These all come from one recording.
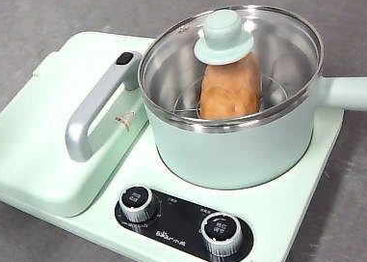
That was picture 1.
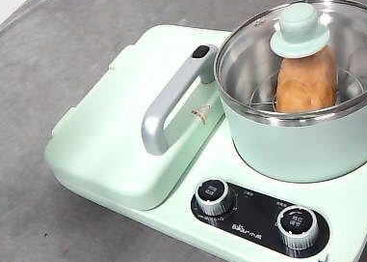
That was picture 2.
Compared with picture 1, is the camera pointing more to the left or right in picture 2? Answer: Left
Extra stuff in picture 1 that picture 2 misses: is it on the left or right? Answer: Right
